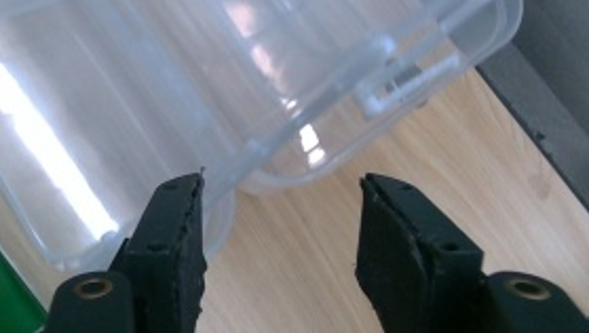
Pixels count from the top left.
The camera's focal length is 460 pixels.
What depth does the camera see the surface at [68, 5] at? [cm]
Looks like 30.6 cm.
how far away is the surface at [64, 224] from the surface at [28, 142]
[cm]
About 5.6 cm apart.
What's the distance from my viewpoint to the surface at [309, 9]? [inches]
15.4 in, roughly.
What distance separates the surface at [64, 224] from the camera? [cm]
Roughly 25.5 cm from the viewpoint.
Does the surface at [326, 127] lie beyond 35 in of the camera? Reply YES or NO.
NO
